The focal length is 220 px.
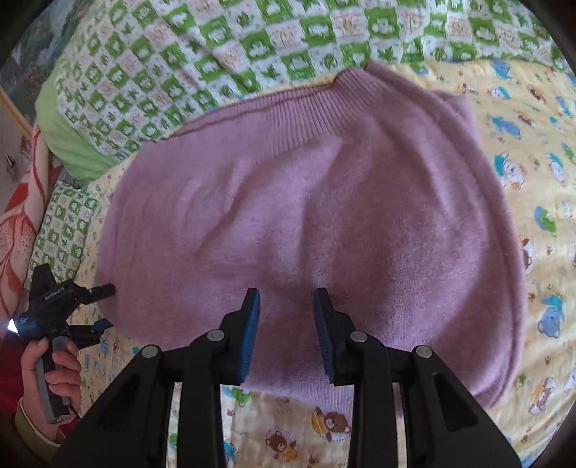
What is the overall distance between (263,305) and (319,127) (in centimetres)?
15.0

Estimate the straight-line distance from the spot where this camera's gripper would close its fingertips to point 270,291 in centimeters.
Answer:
1.8

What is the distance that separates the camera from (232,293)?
15.2cm

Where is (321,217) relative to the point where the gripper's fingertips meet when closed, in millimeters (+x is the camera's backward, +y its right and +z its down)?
(-14, 21, -50)

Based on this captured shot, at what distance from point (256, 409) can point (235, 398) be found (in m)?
0.022

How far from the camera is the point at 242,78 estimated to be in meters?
0.245

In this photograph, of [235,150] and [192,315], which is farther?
[235,150]

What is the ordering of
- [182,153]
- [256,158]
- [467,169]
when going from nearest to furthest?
1. [467,169]
2. [256,158]
3. [182,153]

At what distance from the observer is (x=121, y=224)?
253mm

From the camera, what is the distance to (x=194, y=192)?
0.669 feet

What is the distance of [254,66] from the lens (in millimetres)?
228

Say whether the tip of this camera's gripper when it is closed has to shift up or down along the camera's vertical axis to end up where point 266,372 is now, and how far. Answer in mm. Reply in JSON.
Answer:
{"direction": "down", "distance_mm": 48}

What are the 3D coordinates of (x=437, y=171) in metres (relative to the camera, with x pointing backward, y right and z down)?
(-0.107, 0.090, -0.040)

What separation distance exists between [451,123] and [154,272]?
28.6cm

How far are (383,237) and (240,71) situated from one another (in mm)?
281

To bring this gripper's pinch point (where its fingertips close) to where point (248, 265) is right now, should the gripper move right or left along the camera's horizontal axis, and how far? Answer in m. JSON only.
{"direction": "left", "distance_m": 0.028}

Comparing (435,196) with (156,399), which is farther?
(435,196)

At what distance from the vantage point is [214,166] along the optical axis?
21.1 cm

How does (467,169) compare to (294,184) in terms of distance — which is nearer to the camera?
(467,169)

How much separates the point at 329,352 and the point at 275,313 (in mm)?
65

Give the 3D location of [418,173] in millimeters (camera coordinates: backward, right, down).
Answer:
(-113, 79, -39)

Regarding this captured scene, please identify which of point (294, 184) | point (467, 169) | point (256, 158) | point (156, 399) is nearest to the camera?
point (156, 399)

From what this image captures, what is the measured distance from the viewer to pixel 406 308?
9.5 centimetres

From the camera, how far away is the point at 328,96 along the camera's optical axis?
7.24 inches

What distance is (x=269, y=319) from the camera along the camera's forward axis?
0.135 metres

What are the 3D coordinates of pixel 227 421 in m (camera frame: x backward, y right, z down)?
(-0.140, -0.051, 0.159)

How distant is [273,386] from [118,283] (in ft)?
0.747
